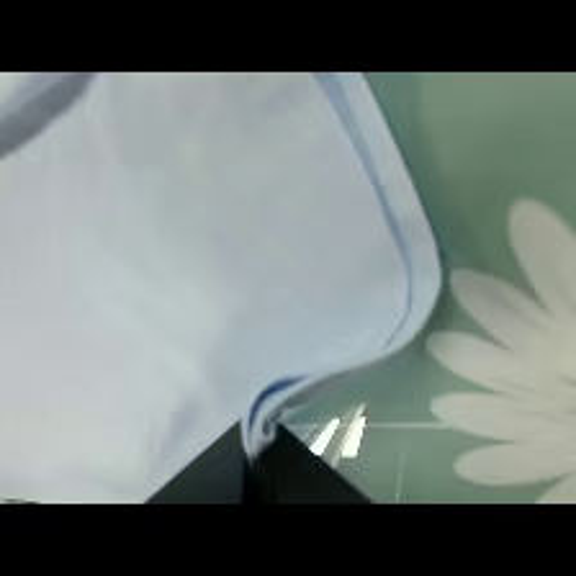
[request] How do the surface at column 132, row 469 and the surface at column 538, row 183 compare, which is closer to the camera?
[reply] the surface at column 538, row 183
[request] Work out which of the surface at column 456, row 456 and the surface at column 495, row 227 is closer to the camera.
[reply] the surface at column 495, row 227
[request] Does the surface at column 531, row 330 appear deeper in the image than the surface at column 299, row 363? Yes or no?
[reply] no
[request] distance from camera to the surface at column 235, row 217? Round it.
[reply] 20 cm
